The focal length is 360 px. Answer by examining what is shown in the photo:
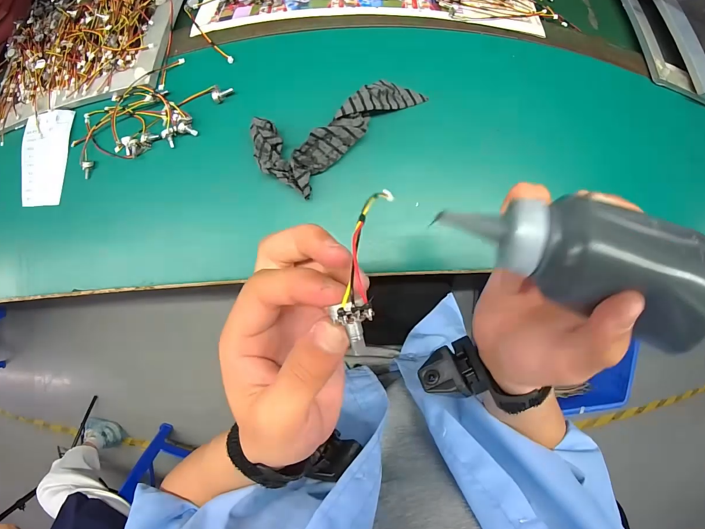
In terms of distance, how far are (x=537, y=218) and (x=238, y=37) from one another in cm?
42.6

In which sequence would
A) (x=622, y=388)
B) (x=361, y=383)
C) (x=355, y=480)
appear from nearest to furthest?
(x=355, y=480) → (x=361, y=383) → (x=622, y=388)

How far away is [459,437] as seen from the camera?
0.839 feet

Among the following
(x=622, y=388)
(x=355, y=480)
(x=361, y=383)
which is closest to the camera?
(x=355, y=480)

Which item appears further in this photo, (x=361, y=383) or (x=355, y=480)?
(x=361, y=383)

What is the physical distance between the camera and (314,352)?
14.9cm

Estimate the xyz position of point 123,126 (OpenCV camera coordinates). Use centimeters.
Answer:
(-30.7, -19.5, 38.6)

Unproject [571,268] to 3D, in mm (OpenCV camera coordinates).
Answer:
(79, -1, 113)

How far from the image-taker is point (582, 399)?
79.4 cm

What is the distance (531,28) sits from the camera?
1.183 feet

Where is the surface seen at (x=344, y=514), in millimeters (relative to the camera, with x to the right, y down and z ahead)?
(-6, 150, 179)

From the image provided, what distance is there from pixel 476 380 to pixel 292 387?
5.59 inches

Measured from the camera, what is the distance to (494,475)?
8.55 inches

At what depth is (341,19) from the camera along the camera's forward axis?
1.201ft

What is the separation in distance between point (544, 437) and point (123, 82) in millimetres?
631

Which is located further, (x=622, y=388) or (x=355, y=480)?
(x=622, y=388)

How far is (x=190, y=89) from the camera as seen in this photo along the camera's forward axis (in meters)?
0.372

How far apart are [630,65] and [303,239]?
57.8 centimetres

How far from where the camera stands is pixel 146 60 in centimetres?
35.5

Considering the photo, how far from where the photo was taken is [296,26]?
1.207ft

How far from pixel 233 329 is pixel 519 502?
23.0 cm

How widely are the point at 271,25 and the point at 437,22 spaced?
202mm
